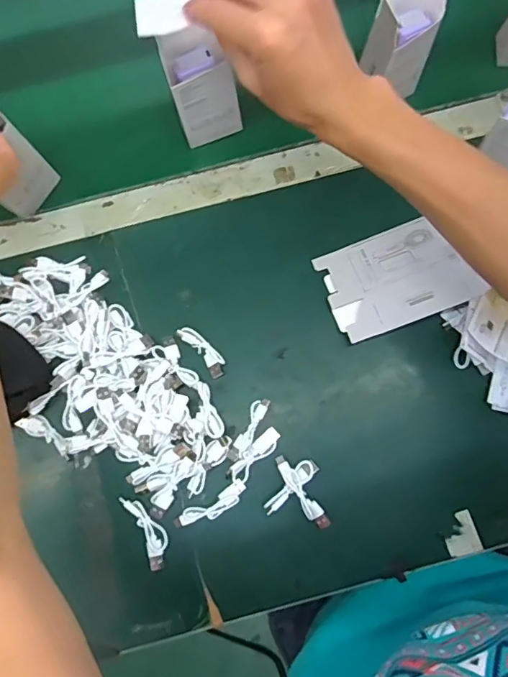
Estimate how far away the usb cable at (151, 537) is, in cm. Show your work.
Edge pixels: (122, 497), (156, 571)
Real size ≈ 7.8 cm
Size in the image = √((156 - 122)² + (571 - 497)²) = 81 px
Focal length ≈ 510 px
Distance = focal length · real size / size in the image = 510 · 7.8 / 81 = 49.1 cm
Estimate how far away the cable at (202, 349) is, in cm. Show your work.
Edge pixels: (183, 327), (223, 374)
Real size ≈ 6.2 cm
Size in the image = √((223 - 183)² + (374 - 327)²) = 62 px
Distance = focal length · real size / size in the image = 510 · 6.2 / 62 = 51.0 cm
